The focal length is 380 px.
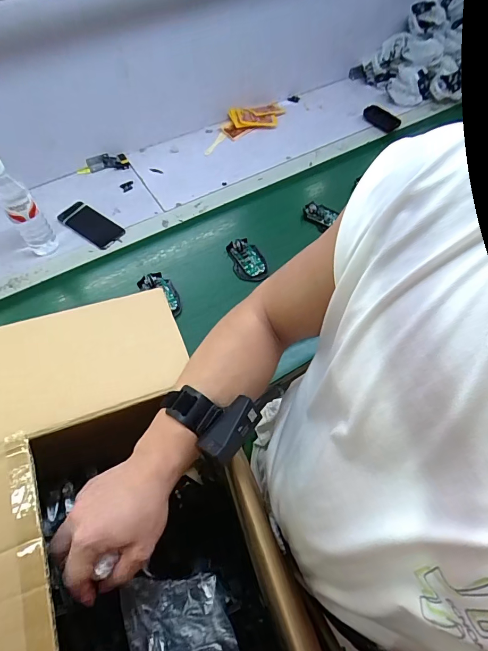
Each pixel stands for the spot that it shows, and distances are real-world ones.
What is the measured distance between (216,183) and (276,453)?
2.362 ft

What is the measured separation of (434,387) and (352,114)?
1.114 metres

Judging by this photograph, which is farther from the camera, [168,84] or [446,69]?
[446,69]

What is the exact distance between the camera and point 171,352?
0.479 meters

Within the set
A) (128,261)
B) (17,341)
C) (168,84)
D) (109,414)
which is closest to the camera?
(109,414)

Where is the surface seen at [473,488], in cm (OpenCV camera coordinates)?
(13.2, 9.4, 21.6)

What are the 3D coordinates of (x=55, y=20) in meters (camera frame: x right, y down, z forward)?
(-0.353, -0.570, 0.702)

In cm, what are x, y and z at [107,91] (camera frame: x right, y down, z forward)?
(-31.6, -54.0, 86.8)

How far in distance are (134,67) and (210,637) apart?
3.436 feet

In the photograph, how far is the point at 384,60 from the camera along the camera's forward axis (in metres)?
1.149

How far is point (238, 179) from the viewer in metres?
0.955

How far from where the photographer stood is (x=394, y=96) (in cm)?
110.7

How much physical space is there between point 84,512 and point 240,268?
1.909 feet

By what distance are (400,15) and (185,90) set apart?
2.247 ft

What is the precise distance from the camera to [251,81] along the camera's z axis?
1.038 m

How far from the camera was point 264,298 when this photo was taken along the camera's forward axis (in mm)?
417

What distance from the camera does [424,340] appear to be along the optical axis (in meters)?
0.233

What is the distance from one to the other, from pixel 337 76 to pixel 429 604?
4.289 feet

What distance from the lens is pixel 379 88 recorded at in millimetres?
1130

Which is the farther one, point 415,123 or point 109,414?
point 415,123

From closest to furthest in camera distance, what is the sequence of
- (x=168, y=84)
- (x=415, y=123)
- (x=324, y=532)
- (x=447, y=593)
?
(x=447, y=593) → (x=324, y=532) → (x=168, y=84) → (x=415, y=123)

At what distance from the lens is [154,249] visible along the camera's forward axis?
2.781 feet
